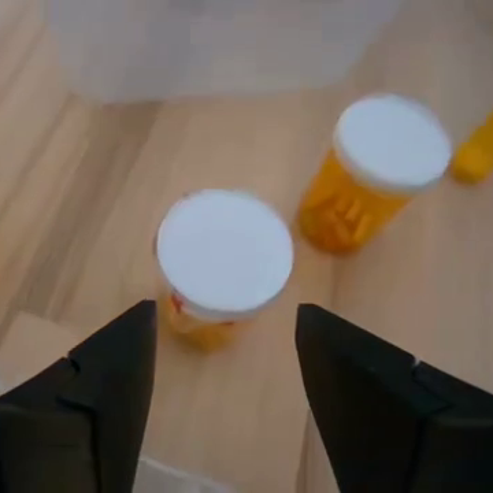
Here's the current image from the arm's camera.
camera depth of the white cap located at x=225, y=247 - 5.5 inches
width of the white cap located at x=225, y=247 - 1.7 inches
